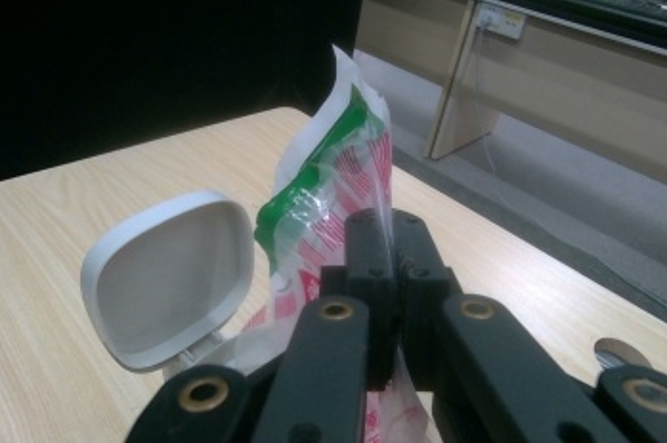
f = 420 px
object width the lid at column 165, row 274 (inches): 3.0
